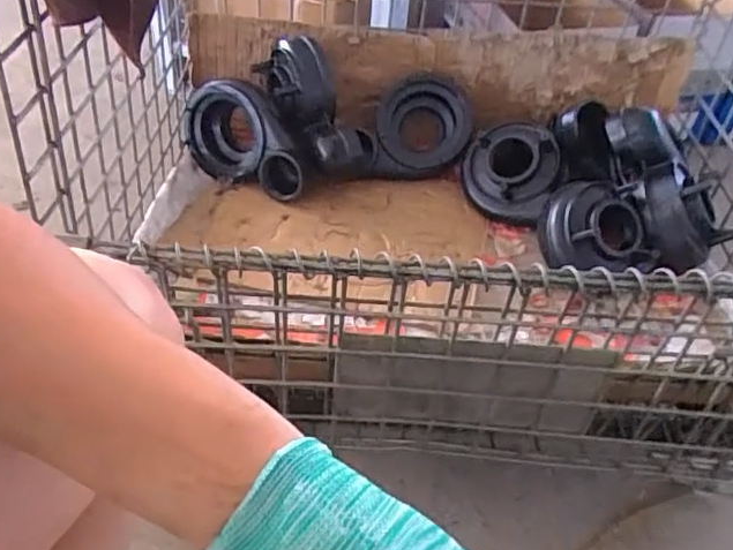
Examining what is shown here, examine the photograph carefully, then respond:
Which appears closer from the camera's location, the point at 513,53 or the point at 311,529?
the point at 311,529

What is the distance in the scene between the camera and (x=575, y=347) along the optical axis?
579 mm

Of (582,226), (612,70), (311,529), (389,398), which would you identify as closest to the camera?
(311,529)

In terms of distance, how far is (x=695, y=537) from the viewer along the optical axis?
2.676 ft

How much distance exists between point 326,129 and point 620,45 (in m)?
0.47

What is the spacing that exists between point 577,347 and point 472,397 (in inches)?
4.22

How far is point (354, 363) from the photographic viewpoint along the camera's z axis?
594 millimetres

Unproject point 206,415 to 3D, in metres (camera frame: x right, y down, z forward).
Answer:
(-0.069, 0.060, 0.269)

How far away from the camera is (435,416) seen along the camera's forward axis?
25.37 inches

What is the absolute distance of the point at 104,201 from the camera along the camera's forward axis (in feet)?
2.22

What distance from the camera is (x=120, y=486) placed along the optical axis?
267 millimetres

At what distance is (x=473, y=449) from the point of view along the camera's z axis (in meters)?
0.69

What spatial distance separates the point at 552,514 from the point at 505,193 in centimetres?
43.0

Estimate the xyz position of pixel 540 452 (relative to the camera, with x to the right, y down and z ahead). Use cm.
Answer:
(17.8, 18.5, 68.1)

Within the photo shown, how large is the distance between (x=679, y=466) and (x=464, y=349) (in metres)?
0.28

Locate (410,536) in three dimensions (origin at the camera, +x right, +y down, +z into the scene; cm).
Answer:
(1.6, 10.1, 24.8)

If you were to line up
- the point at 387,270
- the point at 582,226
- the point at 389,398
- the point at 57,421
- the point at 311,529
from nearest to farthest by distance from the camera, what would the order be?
1. the point at 311,529
2. the point at 57,421
3. the point at 387,270
4. the point at 389,398
5. the point at 582,226

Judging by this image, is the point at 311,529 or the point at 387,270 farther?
the point at 387,270

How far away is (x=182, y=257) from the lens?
514 millimetres

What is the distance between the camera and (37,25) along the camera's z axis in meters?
0.46

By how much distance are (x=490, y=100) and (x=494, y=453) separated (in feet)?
1.94

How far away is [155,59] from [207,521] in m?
0.67

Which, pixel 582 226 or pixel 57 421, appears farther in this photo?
pixel 582 226
